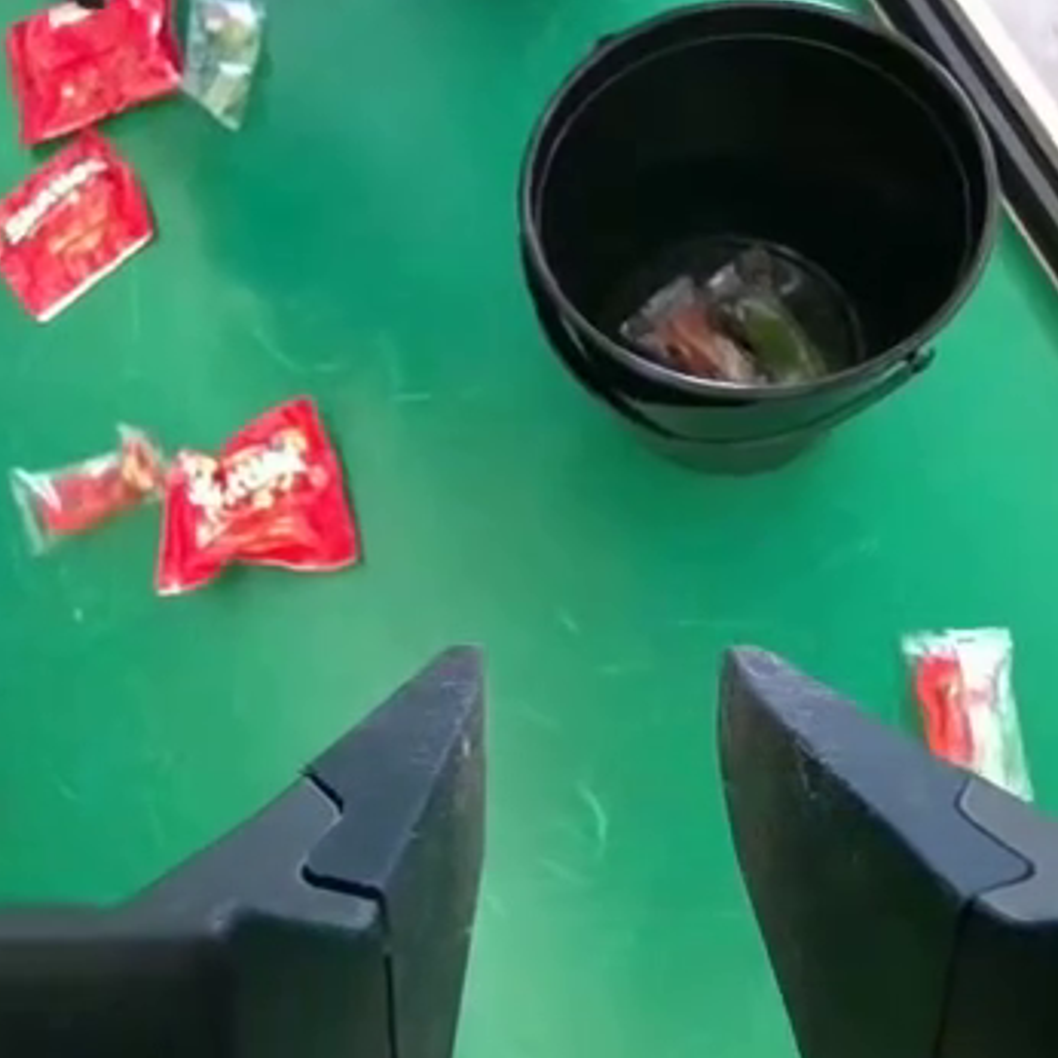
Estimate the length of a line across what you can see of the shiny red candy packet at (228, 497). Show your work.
Physical size ≈ 7.3 cm
Edges: (166, 507), (344, 480)
Size in pixels = sqrt((344 - 166)^2 + (507 - 480)^2) = 180 px
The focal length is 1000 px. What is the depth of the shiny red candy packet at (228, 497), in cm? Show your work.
Depth = focal length * physical size / size in pixels = 1000 * 7.3 / 180 = 40.6 cm
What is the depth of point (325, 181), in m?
0.469
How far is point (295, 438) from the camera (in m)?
0.417
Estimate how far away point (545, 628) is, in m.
0.394
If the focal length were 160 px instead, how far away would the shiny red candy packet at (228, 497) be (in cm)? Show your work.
Depth = focal length * physical size / size in pixels = 160 * 7.3 / 180 = 6.5 cm
